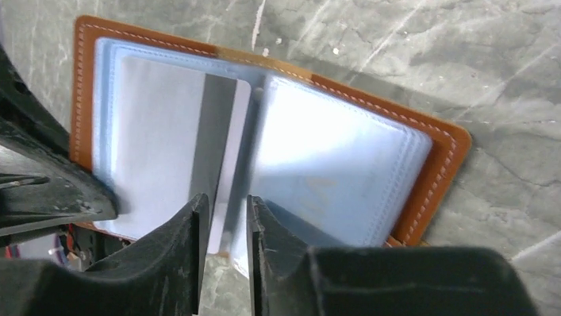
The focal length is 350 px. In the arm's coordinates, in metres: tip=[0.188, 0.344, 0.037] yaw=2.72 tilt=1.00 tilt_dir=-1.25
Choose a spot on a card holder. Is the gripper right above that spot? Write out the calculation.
Card holder: pixel (232, 63)
Where the gripper would land: (234, 201)
Gap right in the picture ≈ 0.003 m
Gap up in the picture ≈ 0.059 m
Picture right, in the arm's axes = (cos(yaw), sin(yaw)) = (cos(2.72), sin(2.72)) = (-0.912, 0.409)
Picture up, in the arm's axes = (-sin(yaw), cos(yaw)) = (-0.409, -0.912)
Move = gap right × picture right + gap up × picture up = 0.003 × (-0.912, 0.409) + 0.059 × (-0.409, -0.912) = (-0.027, -0.053) m
Target = tip + move = (0.188, 0.344) + (-0.027, -0.053) = (0.161, 0.291) m
Length of the move = √((-0.027)² + (-0.053)²) = 0.059 m
Lined up (within 0.02 m)? 0.059 ≥ 0.02, so no
